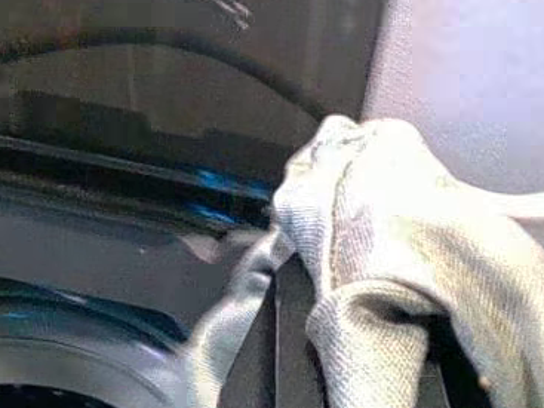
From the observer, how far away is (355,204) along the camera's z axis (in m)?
0.085

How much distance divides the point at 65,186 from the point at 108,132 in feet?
0.140

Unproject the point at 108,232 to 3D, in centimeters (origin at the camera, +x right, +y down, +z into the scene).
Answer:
(-10.0, 1.7, 37.0)

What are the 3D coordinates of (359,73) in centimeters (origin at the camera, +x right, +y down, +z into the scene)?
(4.7, -7.1, 32.3)

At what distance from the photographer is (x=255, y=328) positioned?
79 mm

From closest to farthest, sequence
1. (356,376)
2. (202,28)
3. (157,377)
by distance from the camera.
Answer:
1. (356,376)
2. (202,28)
3. (157,377)

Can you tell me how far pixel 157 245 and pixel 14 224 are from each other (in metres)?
0.098

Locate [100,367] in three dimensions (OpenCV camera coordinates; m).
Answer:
(-0.136, 0.129, 0.481)

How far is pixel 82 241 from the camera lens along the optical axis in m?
0.377

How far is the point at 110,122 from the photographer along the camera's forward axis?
37.7cm

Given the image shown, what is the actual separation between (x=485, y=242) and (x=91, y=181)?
0.332 meters

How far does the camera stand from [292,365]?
0.073m

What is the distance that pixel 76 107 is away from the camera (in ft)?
1.240

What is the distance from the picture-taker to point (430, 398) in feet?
0.230

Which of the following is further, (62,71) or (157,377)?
(157,377)

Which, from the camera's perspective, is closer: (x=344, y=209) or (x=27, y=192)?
(x=344, y=209)

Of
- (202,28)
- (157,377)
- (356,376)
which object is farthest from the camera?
(157,377)

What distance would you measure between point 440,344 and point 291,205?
1.23 inches

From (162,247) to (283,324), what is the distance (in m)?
0.293

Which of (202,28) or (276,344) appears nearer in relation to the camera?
(276,344)

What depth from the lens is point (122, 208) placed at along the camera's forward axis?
36.7 centimetres

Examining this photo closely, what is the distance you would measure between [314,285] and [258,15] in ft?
0.873

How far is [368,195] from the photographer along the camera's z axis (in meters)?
0.085
